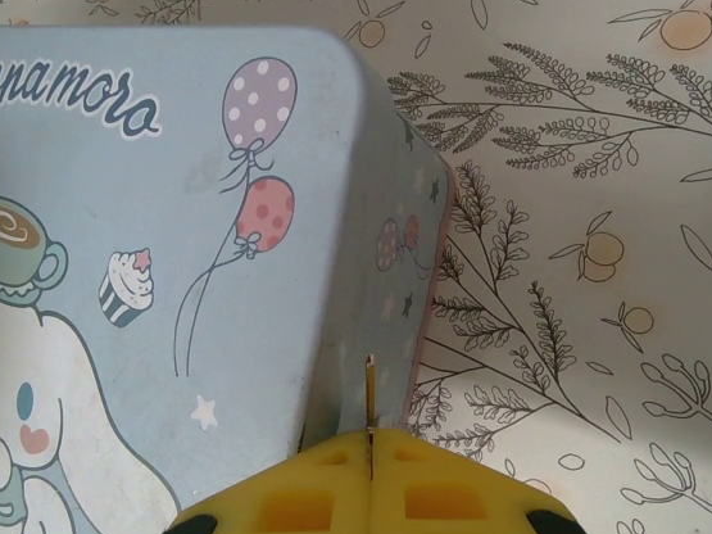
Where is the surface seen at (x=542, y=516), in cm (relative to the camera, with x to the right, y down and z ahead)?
(2.3, 3.1, 6.2)

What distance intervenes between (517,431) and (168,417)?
94 mm

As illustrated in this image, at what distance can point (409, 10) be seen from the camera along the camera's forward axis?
0.159 metres

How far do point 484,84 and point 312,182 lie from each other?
0.294 feet

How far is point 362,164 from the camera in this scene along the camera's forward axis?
83 mm

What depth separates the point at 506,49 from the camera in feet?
0.478

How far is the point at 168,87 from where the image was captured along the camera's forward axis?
0.096 m

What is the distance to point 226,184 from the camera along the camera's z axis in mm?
89

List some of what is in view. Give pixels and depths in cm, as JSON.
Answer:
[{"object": "key", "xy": [371, 399], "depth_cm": 10.9}, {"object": "Cinnamoroll tin", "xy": [140, 277], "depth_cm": 9.6}]

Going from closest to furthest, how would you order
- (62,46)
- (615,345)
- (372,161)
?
(372,161), (62,46), (615,345)

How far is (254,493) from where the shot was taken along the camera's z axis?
0.229 feet

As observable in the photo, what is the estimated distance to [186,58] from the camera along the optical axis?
0.311 ft

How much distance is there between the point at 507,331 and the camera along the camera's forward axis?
0.141 metres

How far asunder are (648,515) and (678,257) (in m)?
0.066

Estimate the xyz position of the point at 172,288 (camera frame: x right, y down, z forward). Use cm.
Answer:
(-3.4, 0.4, 9.3)

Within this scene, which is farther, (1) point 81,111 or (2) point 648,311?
(2) point 648,311

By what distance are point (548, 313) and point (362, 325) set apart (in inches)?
2.54

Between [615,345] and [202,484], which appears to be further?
[615,345]
